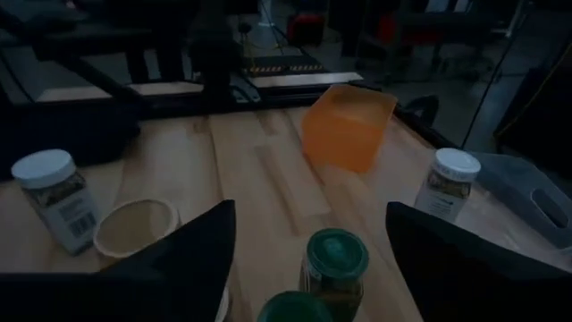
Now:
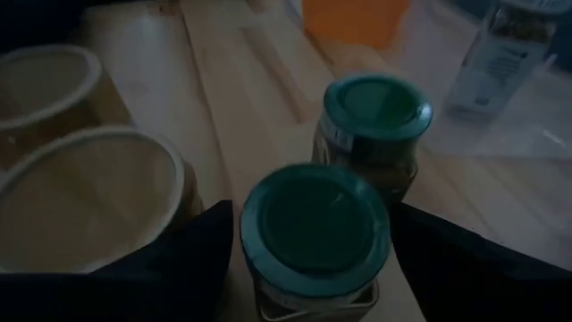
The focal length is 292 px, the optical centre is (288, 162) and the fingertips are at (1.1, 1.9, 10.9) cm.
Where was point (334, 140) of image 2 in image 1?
[311, 273]
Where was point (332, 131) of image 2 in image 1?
[310, 267]
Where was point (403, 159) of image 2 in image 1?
[354, 287]
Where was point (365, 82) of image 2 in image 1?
[331, 237]
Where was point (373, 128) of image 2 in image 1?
[333, 270]
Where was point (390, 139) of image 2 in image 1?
[342, 277]
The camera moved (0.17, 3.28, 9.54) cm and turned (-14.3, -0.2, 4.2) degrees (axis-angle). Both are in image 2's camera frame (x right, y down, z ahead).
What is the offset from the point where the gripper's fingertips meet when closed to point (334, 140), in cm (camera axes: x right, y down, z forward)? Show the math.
Same point in image 1: (311, 273)
Lens distortion: small
With the camera's turn undone = (311, 273) rotated by (14.3, 0.2, -4.2) degrees = (316, 194)
Shift in y = 194 - 140 = 54 px
Pixels from centre = 194 - 162 = 32 px
Depth = (focal length * move down - pixels from centre * move ahead) / shift = (292 * 3.28 - 32 * 9.54) / 54 = (957.76 - 305.28) / 54 = 652.48 / 54 = 12.1 cm
Right of the camera = (x - centre x) * depth / focal length = (334 - 288) * 12.1 / 292 = 1.9 cm
Down from the camera = (y - centre y) * depth / focal length = (140 - 162) * 12.1 / 292 = -0.9 cm
Offset = (right, down, depth) - fingertips = (1.9, -0.9, 12.1) - (1.1, 1.9, 10.9) = (0.8, -2.8, 1.2) cm
Between the fingers? no
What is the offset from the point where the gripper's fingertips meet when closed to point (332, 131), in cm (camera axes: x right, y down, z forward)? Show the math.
Same point in image 1: (310, 267)
Lens distortion: small
With the camera's turn undone = (310, 267) rotated by (14.3, 0.2, -4.2) degrees = (314, 188)
Shift in y = 188 - 131 = 57 px
Pixels from centre = 188 - 162 = 26 px
Depth = (focal length * move down - pixels from centre * move ahead) / shift = (292 * 3.28 - 26 * 9.54) / 57 = (957.76 - 248.04) / 57 = 709.72 / 57 = 12.5 cm
Right of the camera = (x - centre x) * depth / focal length = (332 - 288) * 12.5 / 292 = 1.9 cm
Down from the camera = (y - centre y) * depth / focal length = (131 - 162) * 12.5 / 292 = -1.3 cm
Offset = (right, down, depth) - fingertips = (1.9, -1.3, 12.5) - (1.1, 1.9, 10.9) = (0.8, -3.2, 1.6) cm
Between the fingers? no
